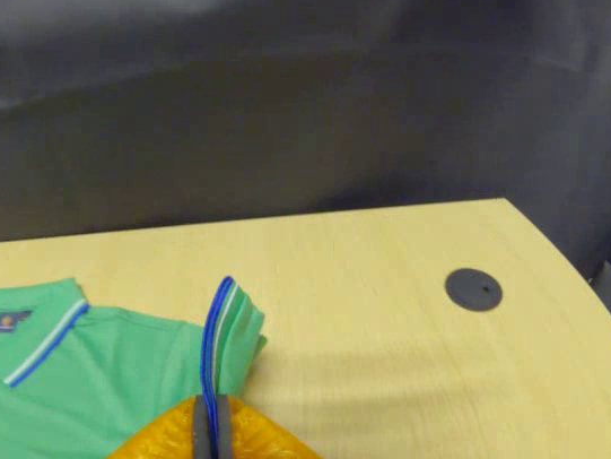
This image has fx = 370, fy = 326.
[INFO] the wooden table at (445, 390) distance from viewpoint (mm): 211
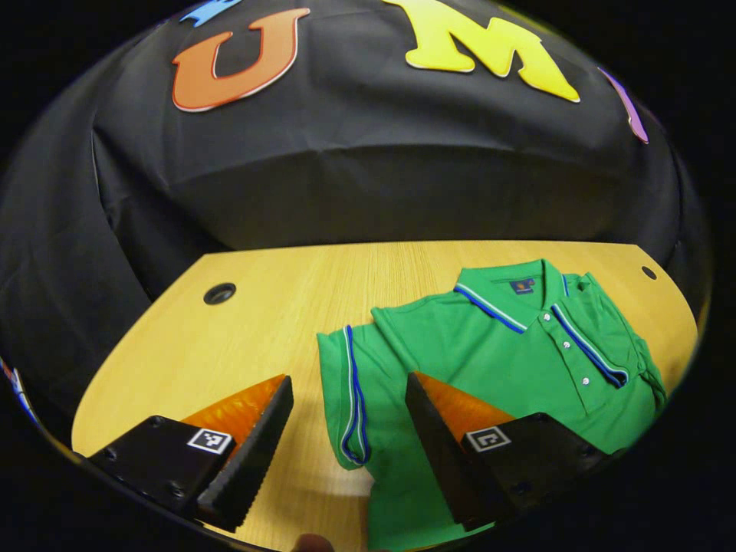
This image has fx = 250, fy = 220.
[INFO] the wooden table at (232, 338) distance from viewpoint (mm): 236
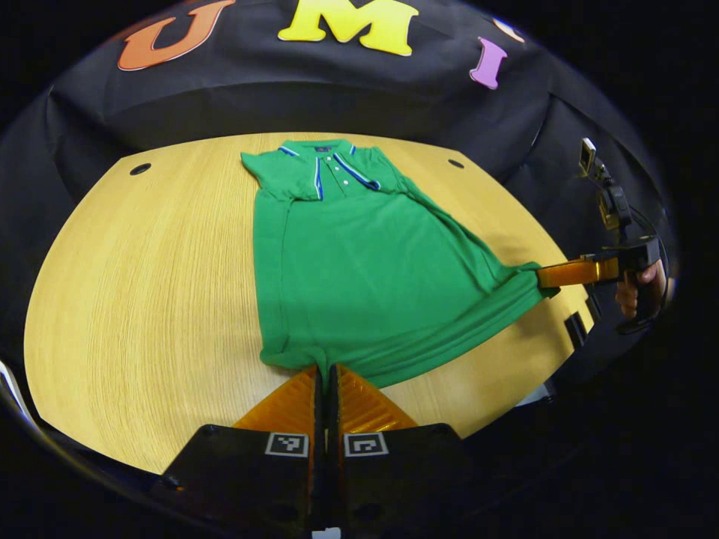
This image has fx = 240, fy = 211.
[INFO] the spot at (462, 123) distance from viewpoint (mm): 541
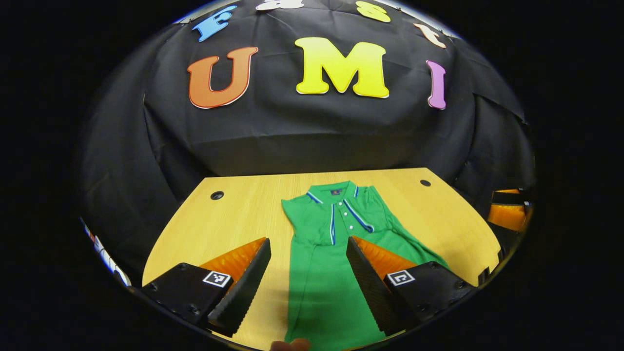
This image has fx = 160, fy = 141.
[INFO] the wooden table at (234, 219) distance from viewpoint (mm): 392
